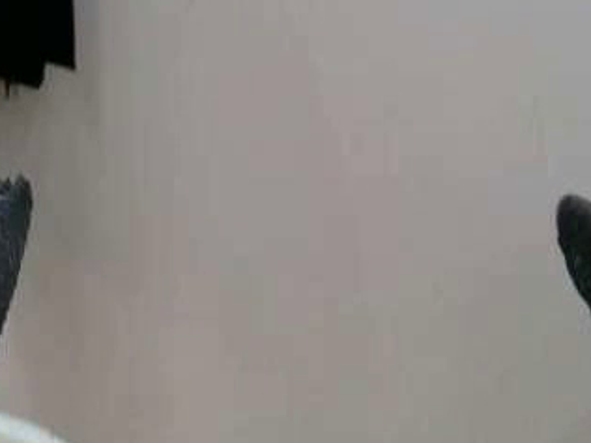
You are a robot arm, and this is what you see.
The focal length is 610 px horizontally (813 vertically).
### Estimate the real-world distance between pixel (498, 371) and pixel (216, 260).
279 millimetres

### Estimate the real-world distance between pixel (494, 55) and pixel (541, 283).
168 millimetres

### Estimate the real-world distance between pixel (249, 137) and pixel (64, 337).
222 millimetres

